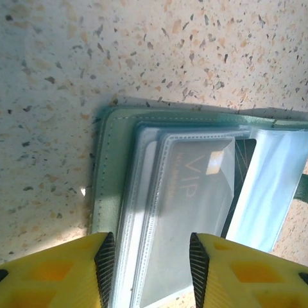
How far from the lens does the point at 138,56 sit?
3.47 inches

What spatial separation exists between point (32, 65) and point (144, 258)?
8.6 cm

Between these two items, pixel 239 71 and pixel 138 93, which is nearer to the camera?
pixel 138 93

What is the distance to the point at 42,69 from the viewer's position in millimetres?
73

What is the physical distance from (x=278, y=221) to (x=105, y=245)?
0.487 feet

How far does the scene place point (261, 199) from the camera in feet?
0.512

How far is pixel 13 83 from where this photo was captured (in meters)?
0.070

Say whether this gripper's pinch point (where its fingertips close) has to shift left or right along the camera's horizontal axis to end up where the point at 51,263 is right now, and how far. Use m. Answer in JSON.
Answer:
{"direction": "left", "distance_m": 0.028}

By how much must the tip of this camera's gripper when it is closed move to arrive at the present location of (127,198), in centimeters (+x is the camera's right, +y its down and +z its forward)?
(-0.9, -1.7, 0.3)

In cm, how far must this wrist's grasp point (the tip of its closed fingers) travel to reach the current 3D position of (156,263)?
2.6

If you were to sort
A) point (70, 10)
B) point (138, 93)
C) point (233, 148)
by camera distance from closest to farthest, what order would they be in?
point (70, 10) → point (138, 93) → point (233, 148)

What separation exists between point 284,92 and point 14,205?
0.150 metres

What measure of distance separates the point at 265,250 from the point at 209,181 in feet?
0.367

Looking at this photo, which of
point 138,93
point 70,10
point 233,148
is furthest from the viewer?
point 233,148

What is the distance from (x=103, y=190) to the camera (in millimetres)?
95

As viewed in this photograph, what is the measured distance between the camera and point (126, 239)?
101 millimetres

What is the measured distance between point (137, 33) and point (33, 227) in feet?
0.256

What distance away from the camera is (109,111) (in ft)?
0.292

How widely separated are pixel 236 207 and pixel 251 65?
0.075 metres

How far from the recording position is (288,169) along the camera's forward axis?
0.160m

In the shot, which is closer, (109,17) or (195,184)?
(109,17)

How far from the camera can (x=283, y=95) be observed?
149mm

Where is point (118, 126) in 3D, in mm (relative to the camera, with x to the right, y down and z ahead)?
(-13, -10, 89)

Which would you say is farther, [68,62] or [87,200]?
[87,200]

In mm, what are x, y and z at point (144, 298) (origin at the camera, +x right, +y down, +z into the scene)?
(-5, 69, 119)

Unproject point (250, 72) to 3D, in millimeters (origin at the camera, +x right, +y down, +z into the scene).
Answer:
(48, -41, 125)

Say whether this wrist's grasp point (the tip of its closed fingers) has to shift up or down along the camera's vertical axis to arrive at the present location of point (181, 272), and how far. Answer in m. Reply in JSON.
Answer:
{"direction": "down", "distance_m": 0.026}
